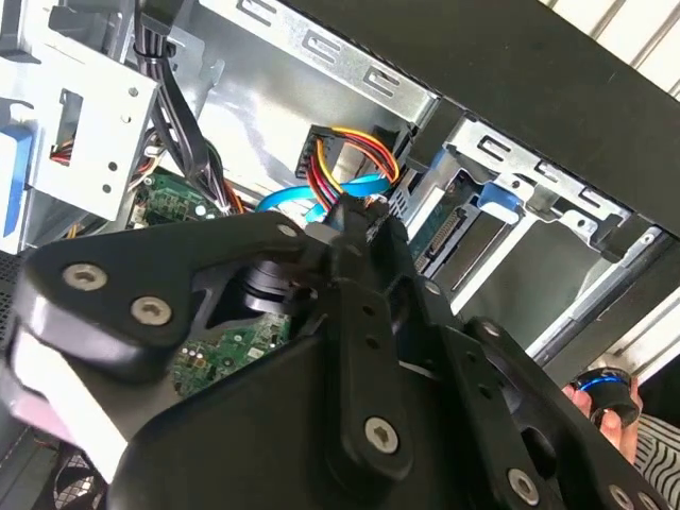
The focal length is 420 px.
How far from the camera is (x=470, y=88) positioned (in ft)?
0.443

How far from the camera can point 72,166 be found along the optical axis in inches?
6.20

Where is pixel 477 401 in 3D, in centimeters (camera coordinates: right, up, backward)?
(2.7, -2.8, -8.0)

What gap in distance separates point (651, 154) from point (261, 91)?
0.238 metres

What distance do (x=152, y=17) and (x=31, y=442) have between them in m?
0.368

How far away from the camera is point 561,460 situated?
0.291 feet

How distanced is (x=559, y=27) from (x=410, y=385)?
0.377 ft

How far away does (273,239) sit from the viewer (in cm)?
10.5

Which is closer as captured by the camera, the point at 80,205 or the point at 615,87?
the point at 615,87

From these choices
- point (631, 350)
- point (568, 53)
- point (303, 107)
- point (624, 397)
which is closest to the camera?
point (568, 53)

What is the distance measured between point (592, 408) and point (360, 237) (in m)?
0.397

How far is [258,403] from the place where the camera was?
0.067m

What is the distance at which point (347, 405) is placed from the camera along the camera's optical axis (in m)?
0.066

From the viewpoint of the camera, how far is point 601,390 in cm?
40.7

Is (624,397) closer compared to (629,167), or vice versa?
(629,167)

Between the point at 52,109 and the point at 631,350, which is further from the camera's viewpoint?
the point at 631,350

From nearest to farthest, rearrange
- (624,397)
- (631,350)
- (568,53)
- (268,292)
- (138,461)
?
(138,461) < (268,292) < (568,53) < (624,397) < (631,350)

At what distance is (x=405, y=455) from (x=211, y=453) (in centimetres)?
2.8

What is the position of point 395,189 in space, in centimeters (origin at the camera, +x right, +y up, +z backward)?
(3.2, 3.5, -23.5)

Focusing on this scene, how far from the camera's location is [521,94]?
0.444 feet

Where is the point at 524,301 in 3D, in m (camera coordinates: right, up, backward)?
(0.108, -0.028, -0.244)

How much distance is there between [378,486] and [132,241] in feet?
0.202

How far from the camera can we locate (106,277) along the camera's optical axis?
0.232ft
